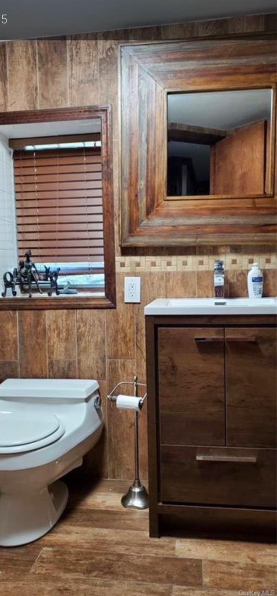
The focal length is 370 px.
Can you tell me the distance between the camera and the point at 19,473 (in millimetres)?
1374

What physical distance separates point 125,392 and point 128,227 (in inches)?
32.2

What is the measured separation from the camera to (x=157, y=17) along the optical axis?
170 cm

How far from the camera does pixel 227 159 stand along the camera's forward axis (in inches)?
69.2

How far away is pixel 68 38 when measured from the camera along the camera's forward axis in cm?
180

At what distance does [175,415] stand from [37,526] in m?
0.73

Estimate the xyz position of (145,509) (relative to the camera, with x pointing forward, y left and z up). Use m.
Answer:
(1.70, -0.03, -0.96)

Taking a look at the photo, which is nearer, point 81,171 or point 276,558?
point 276,558

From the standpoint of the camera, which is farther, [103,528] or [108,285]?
[108,285]

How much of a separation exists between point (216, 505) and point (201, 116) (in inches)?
67.0

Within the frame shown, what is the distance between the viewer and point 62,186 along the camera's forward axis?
204 centimetres

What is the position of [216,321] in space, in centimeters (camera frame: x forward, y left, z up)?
(142, -30, -9)

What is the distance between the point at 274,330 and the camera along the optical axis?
139cm

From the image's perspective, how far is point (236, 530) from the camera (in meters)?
1.53

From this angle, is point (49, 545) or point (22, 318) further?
point (22, 318)

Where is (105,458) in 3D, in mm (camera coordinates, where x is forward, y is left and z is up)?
(1920, 171, -823)

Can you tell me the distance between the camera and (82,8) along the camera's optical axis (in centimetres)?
162

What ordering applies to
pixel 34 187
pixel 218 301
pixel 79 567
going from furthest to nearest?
pixel 34 187 → pixel 218 301 → pixel 79 567

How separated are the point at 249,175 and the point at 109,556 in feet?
5.59

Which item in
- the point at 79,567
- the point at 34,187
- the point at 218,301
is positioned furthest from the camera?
the point at 34,187

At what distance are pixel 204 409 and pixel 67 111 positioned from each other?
5.01 feet

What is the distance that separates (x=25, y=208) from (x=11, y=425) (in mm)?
1167

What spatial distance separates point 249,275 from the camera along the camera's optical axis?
1744 millimetres
